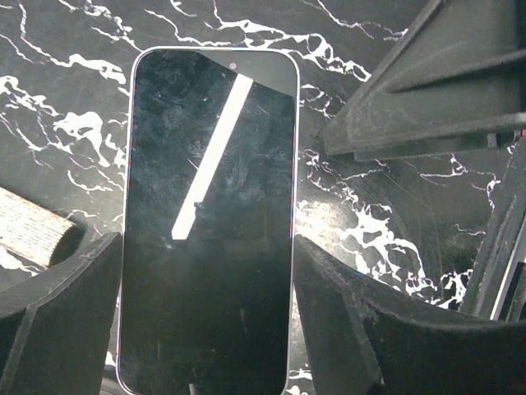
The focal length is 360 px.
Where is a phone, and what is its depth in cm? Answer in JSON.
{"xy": [205, 290], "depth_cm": 14.6}
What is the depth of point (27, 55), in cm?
30.8
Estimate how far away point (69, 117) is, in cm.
30.2
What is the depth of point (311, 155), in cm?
30.2
